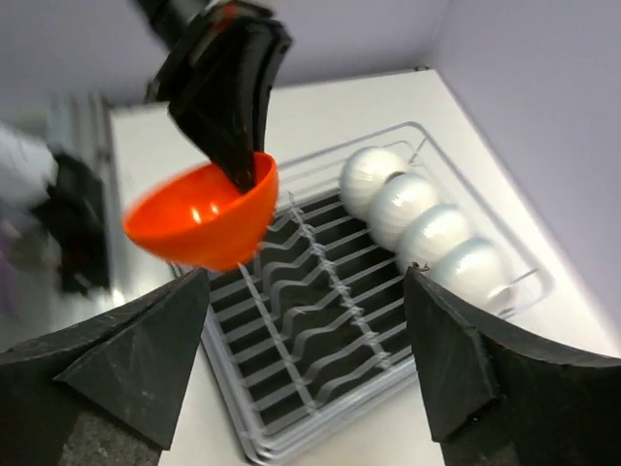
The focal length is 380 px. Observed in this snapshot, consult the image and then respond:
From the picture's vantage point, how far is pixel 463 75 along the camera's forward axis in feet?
2.648

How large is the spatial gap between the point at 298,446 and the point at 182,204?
1.052 ft

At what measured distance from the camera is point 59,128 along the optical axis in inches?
26.16

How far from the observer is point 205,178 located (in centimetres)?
31.2

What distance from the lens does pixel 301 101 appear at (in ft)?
2.542

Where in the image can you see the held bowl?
[199, 218]

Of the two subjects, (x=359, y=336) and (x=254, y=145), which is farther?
(x=359, y=336)

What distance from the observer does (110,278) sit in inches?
21.34

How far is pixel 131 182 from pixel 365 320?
1.457 feet

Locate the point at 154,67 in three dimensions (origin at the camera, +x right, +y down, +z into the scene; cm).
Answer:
(-30.3, -30.4, 70.3)

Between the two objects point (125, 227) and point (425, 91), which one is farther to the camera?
point (425, 91)

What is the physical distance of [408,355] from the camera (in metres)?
0.496

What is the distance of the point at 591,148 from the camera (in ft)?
1.902

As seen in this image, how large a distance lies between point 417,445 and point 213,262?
41.1 centimetres

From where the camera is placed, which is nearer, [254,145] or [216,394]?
[254,145]

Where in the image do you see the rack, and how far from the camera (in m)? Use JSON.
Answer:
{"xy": [320, 320], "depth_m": 0.506}

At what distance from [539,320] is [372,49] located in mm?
630

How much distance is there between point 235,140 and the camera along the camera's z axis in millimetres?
291

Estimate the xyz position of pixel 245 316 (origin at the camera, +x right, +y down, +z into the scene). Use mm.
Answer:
(-95, 111, 498)
